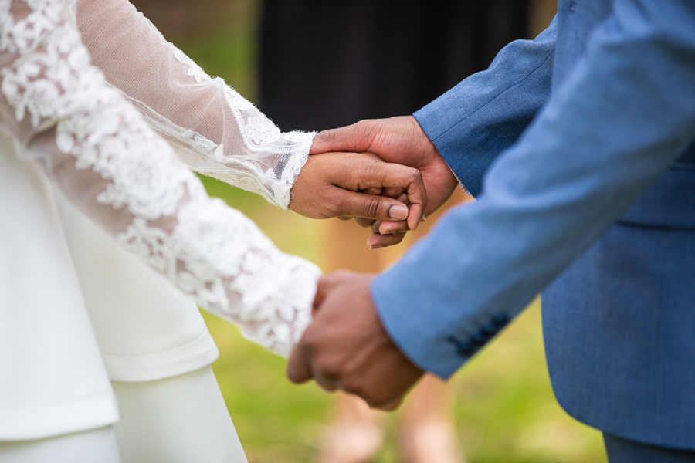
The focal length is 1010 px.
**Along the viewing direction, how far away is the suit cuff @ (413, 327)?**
I'd estimate 37.0 in.

